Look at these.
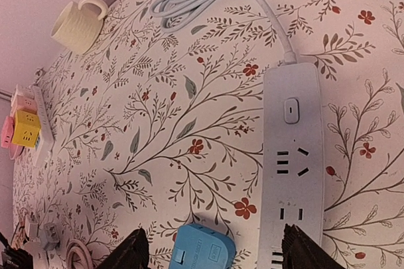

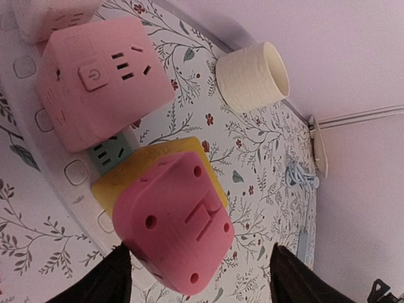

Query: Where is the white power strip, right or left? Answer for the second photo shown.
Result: Left
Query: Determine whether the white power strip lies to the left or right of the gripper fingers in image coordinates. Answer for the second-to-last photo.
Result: Right
